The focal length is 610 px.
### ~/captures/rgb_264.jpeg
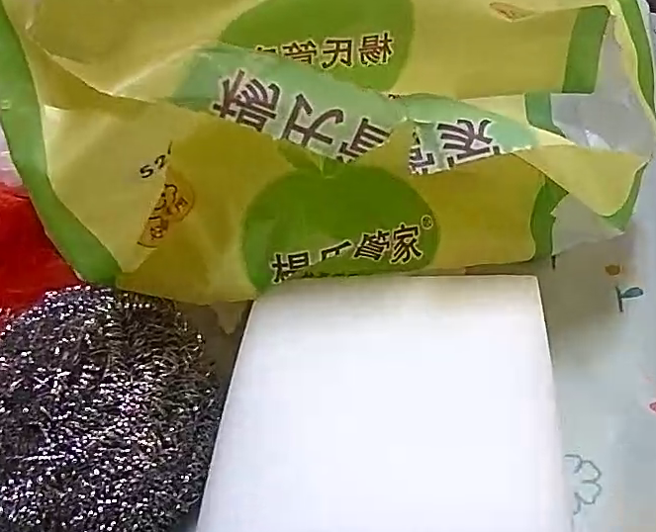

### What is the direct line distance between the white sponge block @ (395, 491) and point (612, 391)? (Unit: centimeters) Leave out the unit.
7.7

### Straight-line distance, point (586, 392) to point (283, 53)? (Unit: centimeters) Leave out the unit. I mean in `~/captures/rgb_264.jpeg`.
11.2

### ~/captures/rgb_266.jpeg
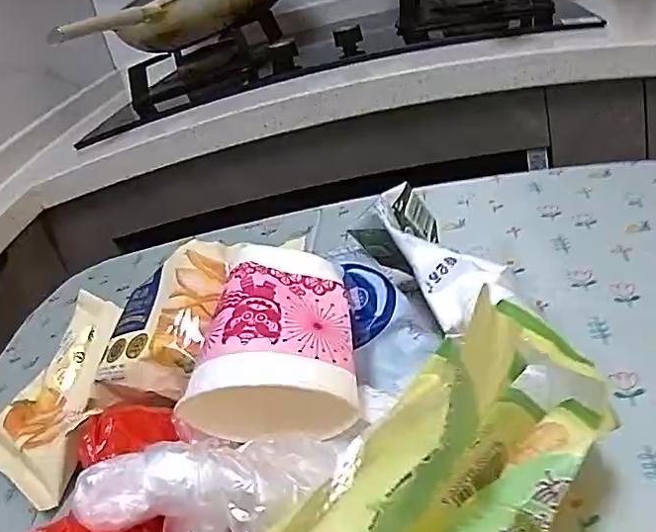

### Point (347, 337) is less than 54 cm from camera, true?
Yep

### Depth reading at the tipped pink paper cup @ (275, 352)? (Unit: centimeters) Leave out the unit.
25.8

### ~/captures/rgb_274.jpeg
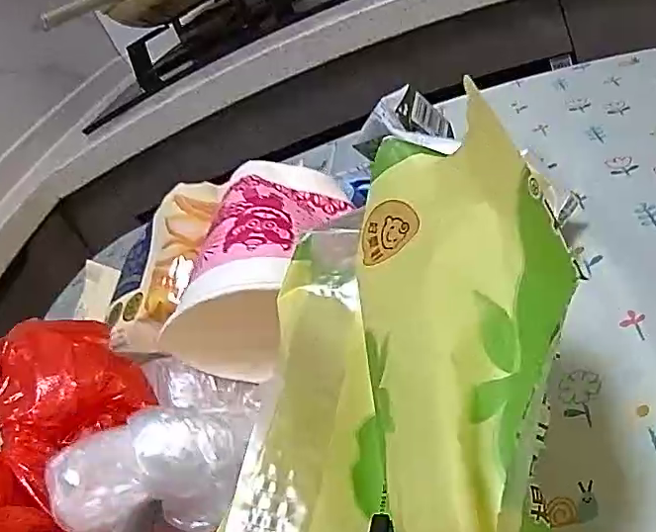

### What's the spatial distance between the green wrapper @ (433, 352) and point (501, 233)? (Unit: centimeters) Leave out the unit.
2.9

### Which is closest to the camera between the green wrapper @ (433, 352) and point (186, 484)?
green wrapper @ (433, 352)

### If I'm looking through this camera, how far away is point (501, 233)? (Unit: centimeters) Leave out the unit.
12.1

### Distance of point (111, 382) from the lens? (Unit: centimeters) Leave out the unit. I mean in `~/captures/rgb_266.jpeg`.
32.6

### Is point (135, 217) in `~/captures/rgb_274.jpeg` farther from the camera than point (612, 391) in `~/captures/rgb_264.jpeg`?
Yep

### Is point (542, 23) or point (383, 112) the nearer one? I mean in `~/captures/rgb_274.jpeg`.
point (383, 112)

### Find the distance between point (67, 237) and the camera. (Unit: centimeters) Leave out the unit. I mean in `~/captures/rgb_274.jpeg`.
81.4

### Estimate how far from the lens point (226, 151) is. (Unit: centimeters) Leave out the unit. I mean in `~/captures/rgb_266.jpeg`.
75.6

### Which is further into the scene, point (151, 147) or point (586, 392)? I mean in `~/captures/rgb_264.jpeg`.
point (586, 392)

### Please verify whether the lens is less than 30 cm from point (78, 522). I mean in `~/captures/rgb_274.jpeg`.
Yep

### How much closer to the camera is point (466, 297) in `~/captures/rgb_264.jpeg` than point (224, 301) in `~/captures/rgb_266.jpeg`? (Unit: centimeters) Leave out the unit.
14.8

